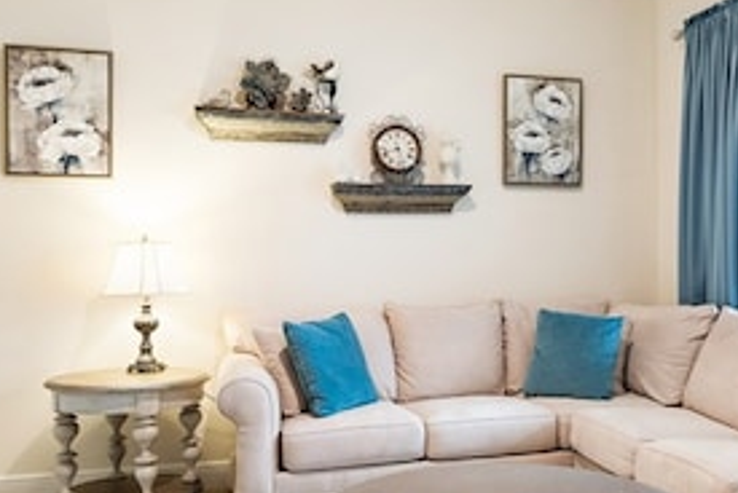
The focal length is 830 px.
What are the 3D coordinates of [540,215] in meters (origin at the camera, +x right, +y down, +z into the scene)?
(0.97, -0.17, 4.58)

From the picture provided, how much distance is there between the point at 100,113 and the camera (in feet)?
13.6

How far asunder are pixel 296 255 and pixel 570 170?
1.59 m

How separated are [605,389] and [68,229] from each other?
2.62 metres

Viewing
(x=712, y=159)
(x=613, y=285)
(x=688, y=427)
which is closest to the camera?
(x=688, y=427)

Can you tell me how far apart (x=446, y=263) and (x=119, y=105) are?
5.90ft

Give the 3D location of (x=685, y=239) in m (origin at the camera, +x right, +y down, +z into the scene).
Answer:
(1.65, -0.03, 4.16)

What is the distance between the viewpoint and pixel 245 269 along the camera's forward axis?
425 cm

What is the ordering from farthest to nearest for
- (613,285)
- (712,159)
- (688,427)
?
(613,285), (712,159), (688,427)

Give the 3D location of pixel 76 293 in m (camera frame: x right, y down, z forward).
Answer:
(-1.35, 0.22, 4.13)

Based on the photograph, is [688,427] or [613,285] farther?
[613,285]

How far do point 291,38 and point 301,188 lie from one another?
765mm

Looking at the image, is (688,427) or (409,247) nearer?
(688,427)

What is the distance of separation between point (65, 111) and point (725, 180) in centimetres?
312

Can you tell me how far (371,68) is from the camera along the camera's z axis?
441 centimetres

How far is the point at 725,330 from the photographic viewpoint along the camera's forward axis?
137 inches

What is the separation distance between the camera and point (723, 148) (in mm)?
3803

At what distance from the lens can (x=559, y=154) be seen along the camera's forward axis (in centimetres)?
459

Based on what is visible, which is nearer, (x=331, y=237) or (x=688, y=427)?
(x=688, y=427)

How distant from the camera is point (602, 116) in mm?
4658

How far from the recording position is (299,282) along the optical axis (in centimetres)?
430

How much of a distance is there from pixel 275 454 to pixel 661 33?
10.4 feet

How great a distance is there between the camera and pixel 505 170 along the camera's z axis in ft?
14.9
